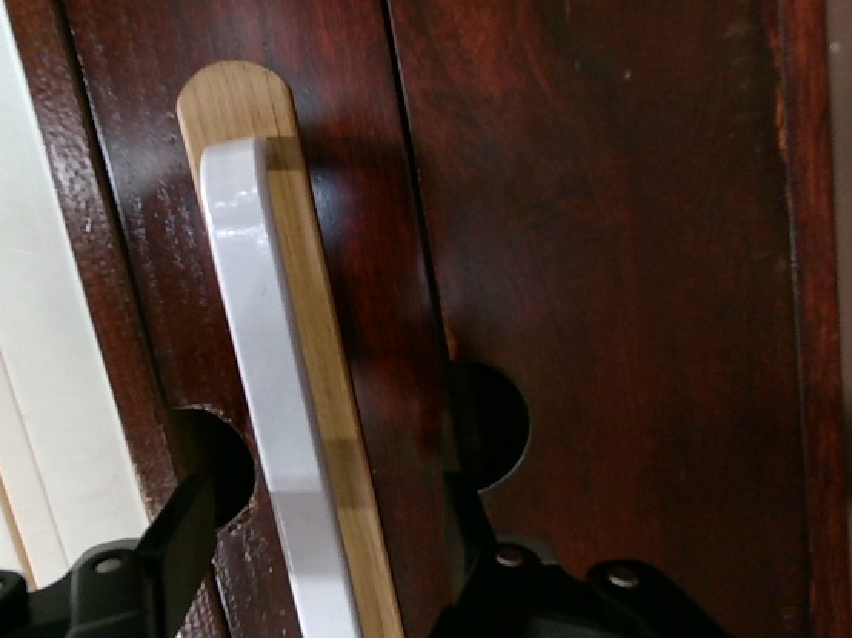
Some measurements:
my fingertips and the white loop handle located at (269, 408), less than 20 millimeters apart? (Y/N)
N.

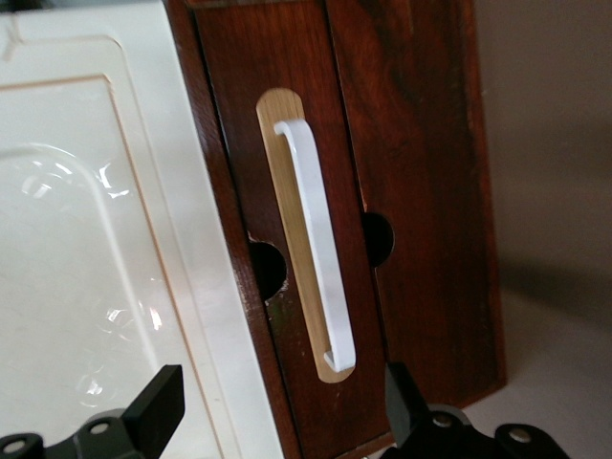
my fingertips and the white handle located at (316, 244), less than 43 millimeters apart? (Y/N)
N.

